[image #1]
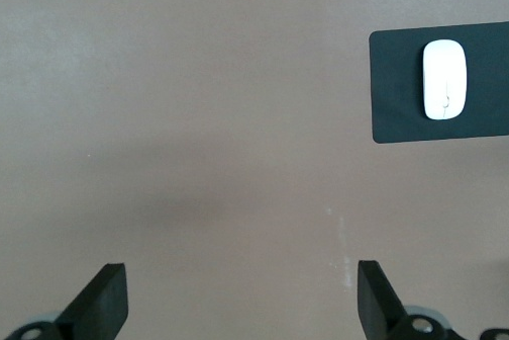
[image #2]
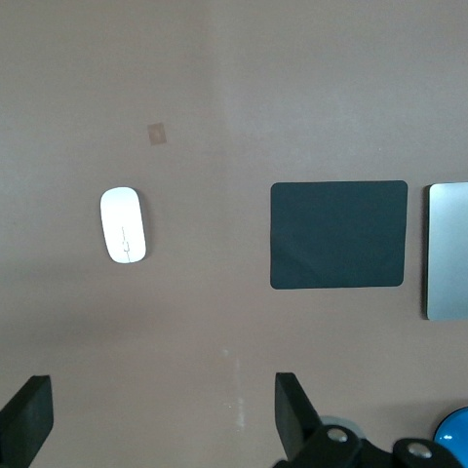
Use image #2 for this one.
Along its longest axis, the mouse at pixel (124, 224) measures 0.113 metres.
